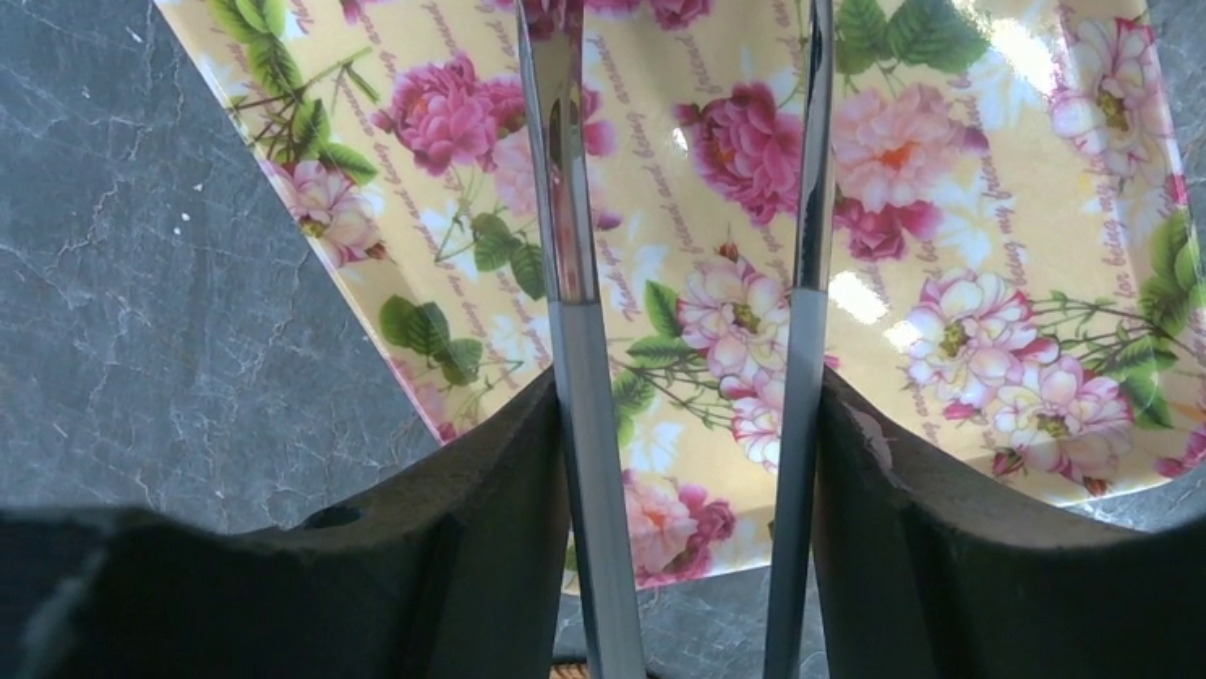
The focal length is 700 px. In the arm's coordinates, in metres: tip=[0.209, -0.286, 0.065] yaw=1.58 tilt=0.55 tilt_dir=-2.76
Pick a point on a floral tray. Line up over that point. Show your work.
Floral tray: pixel (1023, 331)
Going straight down, the gripper lands at: (729, 296)
Error right in the image ≈ 0.078 m
Error up in the image ≈ -0.005 m
Image right, in the arm's axes = (cos(yaw), sin(yaw)) = (cos(1.58), sin(1.58)) = (-0.009, 1.000)
Image up, in the arm's axes = (-sin(yaw), cos(yaw)) = (-1.000, -0.009)
Move = error right × image right + error up × image up = 0.078 × (-0.009, 1.000) + (-0.005) × (-1.000, -0.009) = (0.004, 0.078) m
Goal = tip + move = (0.209, -0.286) + (0.004, 0.078) = (0.213, -0.208) m
Distance to move = √(0.004² + 0.078²) = 0.078 m
Lined up already (within 0.02 m)? 0.078 ≥ 0.02, so no
